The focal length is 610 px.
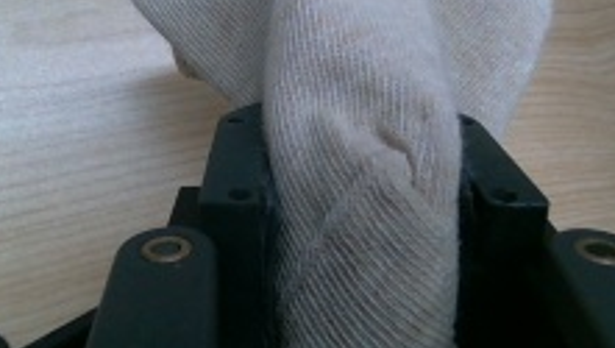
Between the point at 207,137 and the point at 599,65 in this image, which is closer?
the point at 207,137

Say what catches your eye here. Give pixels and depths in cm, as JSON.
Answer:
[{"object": "beige knitted sock", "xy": [363, 93], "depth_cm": 8.6}]

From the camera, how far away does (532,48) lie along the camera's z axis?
111 millimetres

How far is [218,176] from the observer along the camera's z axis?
8.3cm

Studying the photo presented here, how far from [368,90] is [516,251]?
0.029 m

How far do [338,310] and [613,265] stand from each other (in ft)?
0.113

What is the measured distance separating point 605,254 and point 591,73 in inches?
5.03

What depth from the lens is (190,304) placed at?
0.064 m

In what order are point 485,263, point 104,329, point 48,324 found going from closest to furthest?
point 104,329 → point 485,263 → point 48,324

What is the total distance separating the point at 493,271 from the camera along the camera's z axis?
8.2cm

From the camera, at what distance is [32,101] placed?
0.468 ft

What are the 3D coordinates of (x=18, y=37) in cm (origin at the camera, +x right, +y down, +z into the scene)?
(-7.1, -3.3, 14.3)

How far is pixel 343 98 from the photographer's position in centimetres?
8.7

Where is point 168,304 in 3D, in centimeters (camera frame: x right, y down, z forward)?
(-1.5, 1.4, 6.4)

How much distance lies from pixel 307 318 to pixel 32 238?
0.283ft

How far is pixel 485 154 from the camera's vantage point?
91 mm

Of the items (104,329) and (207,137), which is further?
(207,137)

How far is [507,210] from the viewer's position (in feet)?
0.260
